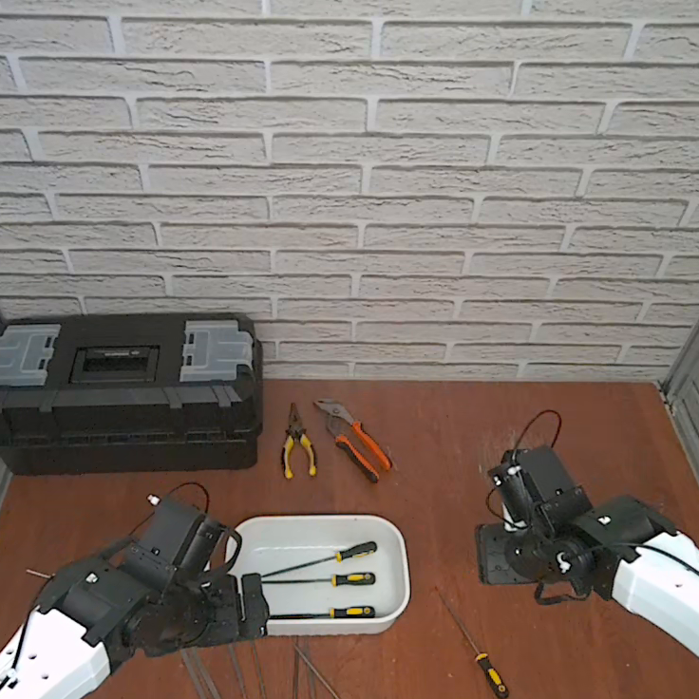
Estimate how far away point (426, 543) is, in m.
1.027
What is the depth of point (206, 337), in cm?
103.9
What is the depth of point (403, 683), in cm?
89.4
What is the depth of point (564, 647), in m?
0.926
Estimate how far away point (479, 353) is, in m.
1.225
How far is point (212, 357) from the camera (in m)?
1.017
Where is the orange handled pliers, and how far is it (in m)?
(342, 426), 1.160 m
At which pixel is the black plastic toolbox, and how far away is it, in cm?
(181, 389), 97.9 cm
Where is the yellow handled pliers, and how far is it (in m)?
(294, 432), 1.144 m
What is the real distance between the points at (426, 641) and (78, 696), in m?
0.537
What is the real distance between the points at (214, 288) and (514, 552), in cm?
66.3
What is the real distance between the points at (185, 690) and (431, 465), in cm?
51.4
